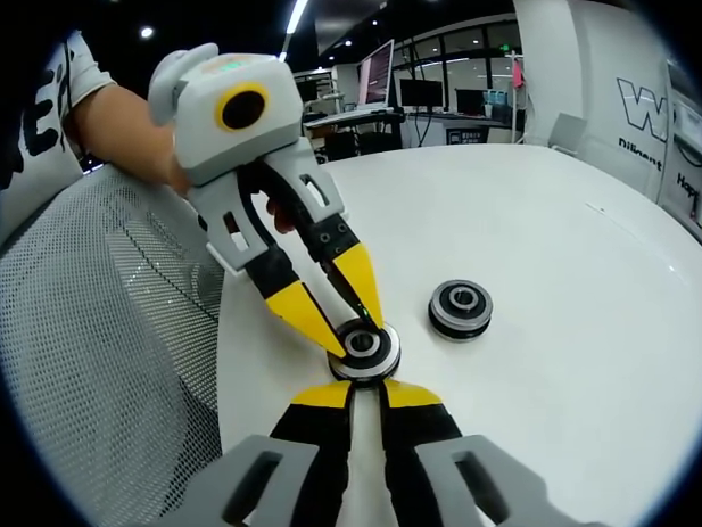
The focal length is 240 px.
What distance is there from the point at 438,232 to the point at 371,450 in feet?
0.701

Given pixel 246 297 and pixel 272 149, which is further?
pixel 246 297

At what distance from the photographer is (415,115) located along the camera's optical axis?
1833 millimetres

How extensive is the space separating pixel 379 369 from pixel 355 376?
1.3 cm

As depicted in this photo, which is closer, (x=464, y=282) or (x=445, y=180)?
(x=464, y=282)

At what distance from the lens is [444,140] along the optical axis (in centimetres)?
170.1

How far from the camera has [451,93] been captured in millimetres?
2957

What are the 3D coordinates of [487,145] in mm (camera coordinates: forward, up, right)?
(625, 388, 440)

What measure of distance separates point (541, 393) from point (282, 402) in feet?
0.511

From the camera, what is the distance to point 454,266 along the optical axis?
0.647ft

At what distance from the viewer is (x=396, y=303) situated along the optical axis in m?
0.175

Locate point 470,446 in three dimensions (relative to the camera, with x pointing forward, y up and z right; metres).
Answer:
(0.048, -0.053, 0.034)

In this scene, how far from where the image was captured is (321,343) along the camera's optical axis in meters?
0.119

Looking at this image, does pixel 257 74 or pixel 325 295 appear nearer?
pixel 257 74

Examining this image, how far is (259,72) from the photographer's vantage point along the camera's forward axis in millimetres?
75

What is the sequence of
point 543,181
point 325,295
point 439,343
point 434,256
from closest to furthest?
point 439,343, point 325,295, point 434,256, point 543,181

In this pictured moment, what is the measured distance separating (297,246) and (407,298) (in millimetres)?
139

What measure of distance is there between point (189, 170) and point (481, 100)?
10.335 ft

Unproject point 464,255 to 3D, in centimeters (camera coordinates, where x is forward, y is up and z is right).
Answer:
(20.8, 0.8, 10.6)

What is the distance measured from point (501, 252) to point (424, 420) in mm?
194

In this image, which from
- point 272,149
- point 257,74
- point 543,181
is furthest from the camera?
point 543,181

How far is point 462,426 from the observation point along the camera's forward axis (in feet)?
0.311

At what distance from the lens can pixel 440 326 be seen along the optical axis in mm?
142
